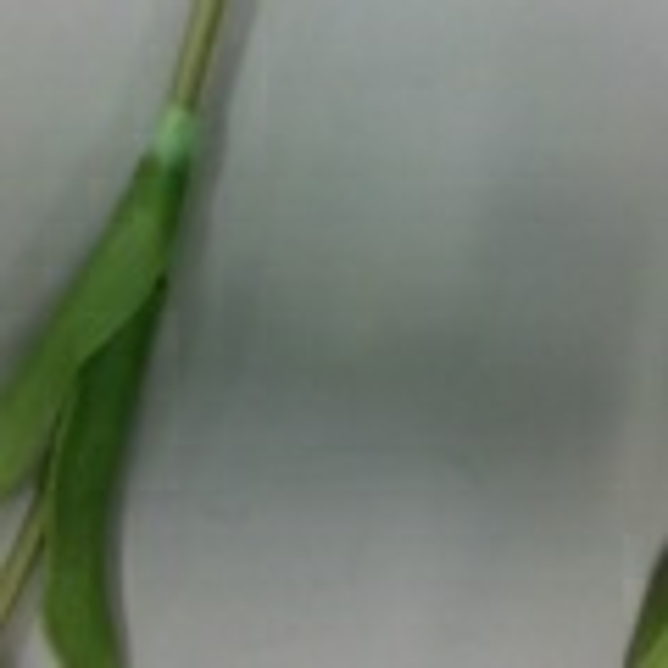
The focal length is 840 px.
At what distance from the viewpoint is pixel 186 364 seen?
155mm

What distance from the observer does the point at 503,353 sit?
15.5 centimetres

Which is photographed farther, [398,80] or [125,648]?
[125,648]

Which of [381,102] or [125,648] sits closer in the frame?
[381,102]

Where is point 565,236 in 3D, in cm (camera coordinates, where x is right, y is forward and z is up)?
(3.6, 14.9, 2.2)

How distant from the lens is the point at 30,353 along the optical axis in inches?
5.71

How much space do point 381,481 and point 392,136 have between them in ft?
0.212

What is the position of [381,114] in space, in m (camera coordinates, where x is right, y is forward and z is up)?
(0.003, 0.141, 0.041)

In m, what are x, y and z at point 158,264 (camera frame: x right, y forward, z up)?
(-0.032, 0.135, 0.015)

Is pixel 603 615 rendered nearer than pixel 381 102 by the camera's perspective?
No

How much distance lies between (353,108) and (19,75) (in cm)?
5.4

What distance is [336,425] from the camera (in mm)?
159

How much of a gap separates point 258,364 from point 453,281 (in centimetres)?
3.9

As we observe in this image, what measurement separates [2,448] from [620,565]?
0.118 meters

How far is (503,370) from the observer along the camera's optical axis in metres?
0.156

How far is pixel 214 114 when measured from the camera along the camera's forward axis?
14.1 centimetres

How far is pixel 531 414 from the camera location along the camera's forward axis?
159mm

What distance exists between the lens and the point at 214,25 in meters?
0.126

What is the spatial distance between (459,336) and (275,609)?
0.067m

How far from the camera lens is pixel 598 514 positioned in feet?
0.542

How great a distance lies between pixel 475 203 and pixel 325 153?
27mm
